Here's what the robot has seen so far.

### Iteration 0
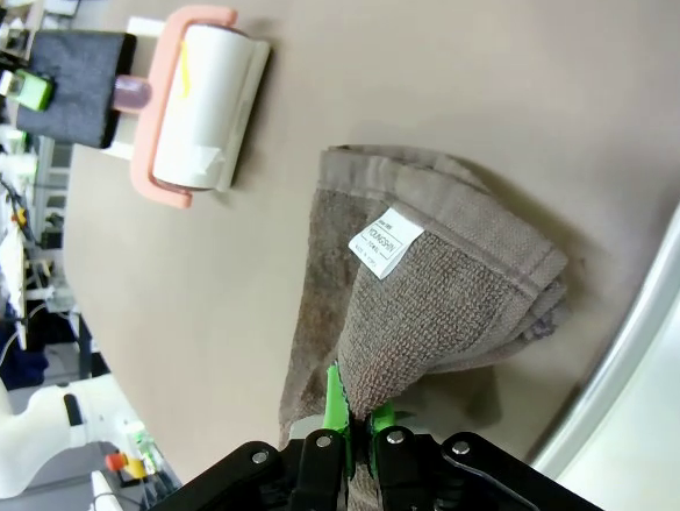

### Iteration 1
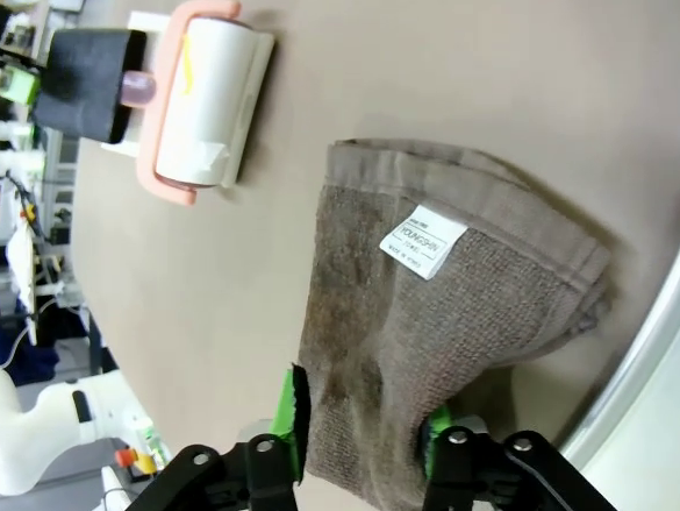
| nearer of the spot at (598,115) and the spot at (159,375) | spot at (598,115) |
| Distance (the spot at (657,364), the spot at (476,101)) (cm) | 13.4 |
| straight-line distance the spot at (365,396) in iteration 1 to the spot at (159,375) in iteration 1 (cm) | 31.8 |
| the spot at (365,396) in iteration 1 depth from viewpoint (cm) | 18.3 |
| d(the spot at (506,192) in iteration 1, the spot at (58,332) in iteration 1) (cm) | 259.3 |
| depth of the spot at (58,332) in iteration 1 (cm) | 206.0 |
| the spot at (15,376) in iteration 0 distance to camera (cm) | 201.1 |
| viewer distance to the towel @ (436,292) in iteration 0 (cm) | 12.8 |
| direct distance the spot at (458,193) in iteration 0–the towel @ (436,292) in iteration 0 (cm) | 3.9 |
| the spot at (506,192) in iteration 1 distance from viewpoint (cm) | 13.9 |
